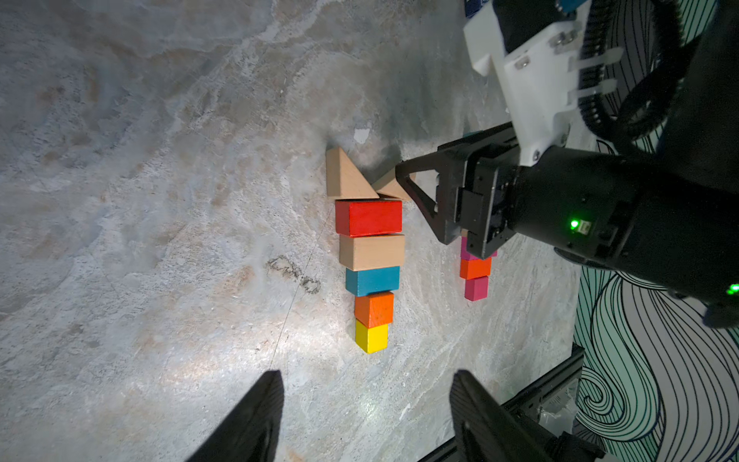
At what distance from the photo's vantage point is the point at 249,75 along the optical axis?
7.82 inches

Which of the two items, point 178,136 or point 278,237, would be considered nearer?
point 178,136

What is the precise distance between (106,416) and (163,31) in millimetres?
247

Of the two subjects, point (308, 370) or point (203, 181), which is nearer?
point (203, 181)

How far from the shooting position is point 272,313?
0.229m

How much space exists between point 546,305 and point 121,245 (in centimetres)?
61.3

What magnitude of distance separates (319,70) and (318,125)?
1.72 inches

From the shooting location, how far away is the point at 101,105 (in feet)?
0.526

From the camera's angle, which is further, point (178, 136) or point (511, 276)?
point (511, 276)

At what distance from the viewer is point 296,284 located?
238mm

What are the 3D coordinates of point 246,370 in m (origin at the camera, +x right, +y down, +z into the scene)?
(-0.101, 0.108, 0.223)

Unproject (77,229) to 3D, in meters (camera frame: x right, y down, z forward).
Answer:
(-0.178, -0.004, 0.160)

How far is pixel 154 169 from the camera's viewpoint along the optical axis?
0.176m

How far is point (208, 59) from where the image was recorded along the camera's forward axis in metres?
0.185

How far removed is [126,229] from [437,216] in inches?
8.79

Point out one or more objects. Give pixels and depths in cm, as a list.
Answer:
- yellow cube [372,337]: 25.9 cm
- teal bar [372,280]: 25.2 cm
- orange cube [374,308]: 25.2 cm
- tan bar [372,253]: 24.4 cm
- red bar [368,218]: 23.7 cm
- pink cube [476,287]: 35.1 cm

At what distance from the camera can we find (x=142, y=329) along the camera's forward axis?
18.2cm

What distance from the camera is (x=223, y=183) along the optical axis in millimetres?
198
